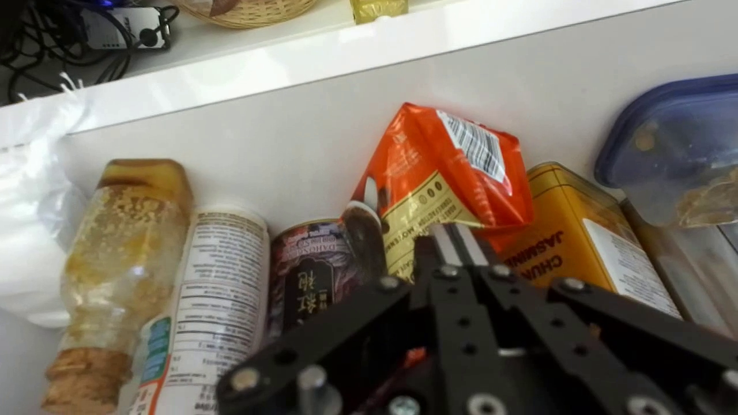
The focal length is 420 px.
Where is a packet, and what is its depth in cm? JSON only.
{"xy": [444, 174], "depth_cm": 19.8}
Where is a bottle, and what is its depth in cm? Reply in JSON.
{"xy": [121, 266], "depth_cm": 19.1}
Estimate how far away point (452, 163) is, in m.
0.195
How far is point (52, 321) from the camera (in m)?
0.271
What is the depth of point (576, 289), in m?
0.119
